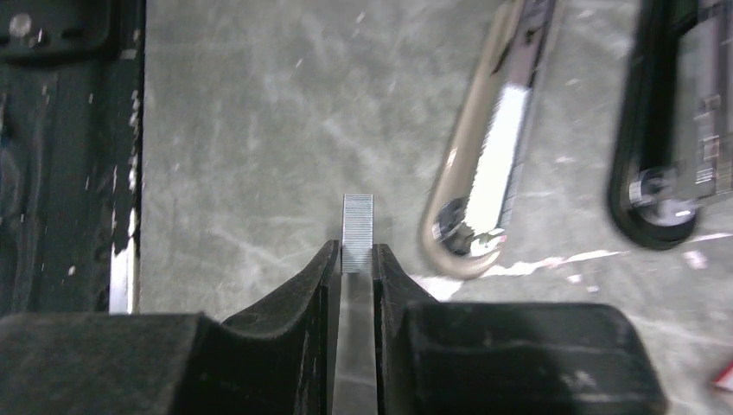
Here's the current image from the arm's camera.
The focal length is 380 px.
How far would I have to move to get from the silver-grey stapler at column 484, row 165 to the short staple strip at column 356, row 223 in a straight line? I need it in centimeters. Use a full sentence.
Taking depth into account, the silver-grey stapler at column 484, row 165 and the short staple strip at column 356, row 223 are 5.7 centimeters apart.
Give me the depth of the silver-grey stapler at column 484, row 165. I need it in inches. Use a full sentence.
Measured from the camera, the silver-grey stapler at column 484, row 165 is 6.0 inches away.
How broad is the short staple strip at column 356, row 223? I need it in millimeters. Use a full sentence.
The estimated width of the short staple strip at column 356, row 223 is 12 millimeters.
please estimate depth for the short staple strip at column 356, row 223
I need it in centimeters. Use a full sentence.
The short staple strip at column 356, row 223 sits 15.1 centimeters from the camera.
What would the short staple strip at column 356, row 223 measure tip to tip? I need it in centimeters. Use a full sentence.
Taking its longest dimension, the short staple strip at column 356, row 223 measures about 3.1 centimeters.
